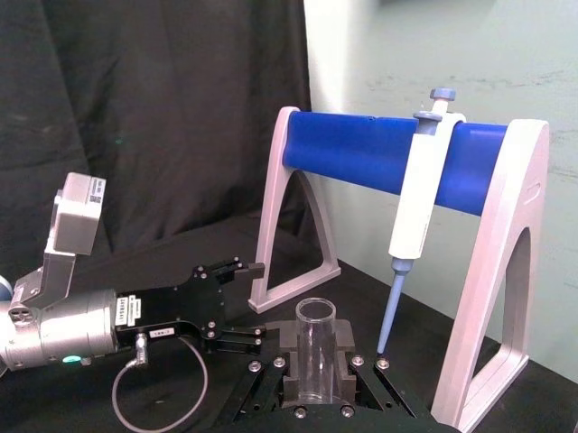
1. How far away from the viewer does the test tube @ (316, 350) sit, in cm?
The range from the camera to the test tube @ (316, 350) is 14.1cm.
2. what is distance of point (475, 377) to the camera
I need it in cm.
Point (475, 377) has a depth from the camera of 36.8cm.
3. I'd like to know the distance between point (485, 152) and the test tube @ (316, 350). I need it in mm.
In the real scene, point (485, 152) and the test tube @ (316, 350) are separated by 214mm, point to point.
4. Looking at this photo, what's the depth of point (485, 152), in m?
Looking through the camera, point (485, 152) is about 0.268m away.
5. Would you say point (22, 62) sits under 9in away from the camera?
no
